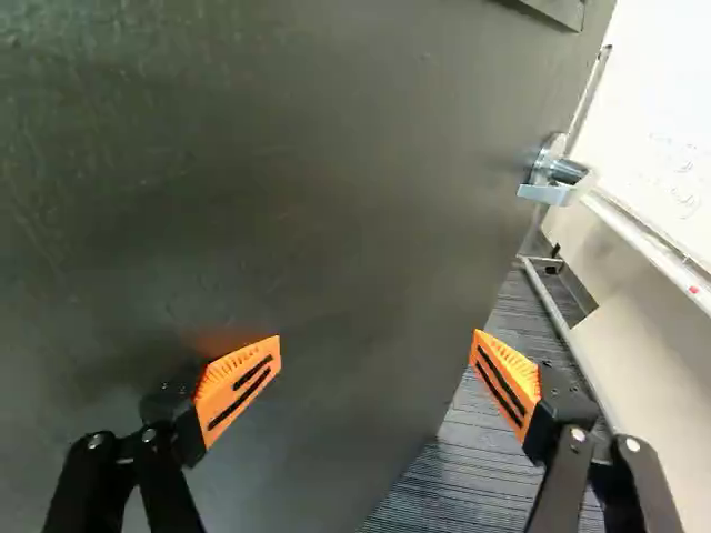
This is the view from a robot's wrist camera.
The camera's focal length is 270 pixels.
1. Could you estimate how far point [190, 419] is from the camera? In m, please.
0.113
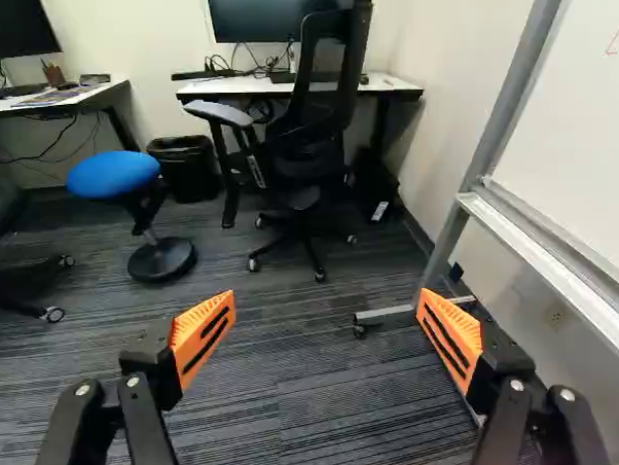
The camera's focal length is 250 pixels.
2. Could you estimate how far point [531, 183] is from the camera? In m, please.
0.491
